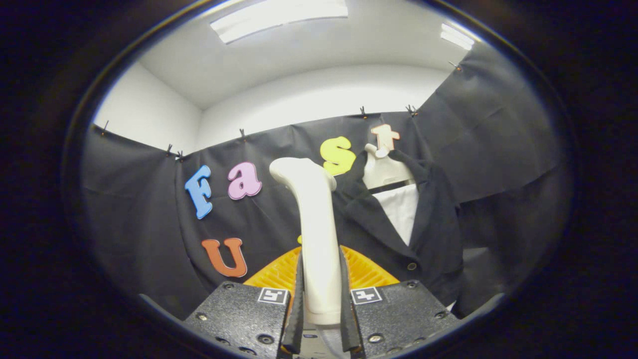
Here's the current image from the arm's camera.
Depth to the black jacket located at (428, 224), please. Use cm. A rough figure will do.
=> 30 centimeters
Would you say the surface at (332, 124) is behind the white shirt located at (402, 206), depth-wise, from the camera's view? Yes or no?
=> Yes
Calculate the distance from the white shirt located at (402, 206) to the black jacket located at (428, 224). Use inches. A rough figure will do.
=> 3 inches
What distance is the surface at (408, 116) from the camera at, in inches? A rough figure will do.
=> 40 inches
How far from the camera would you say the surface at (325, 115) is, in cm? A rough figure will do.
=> 98 centimeters
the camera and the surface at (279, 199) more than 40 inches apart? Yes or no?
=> No
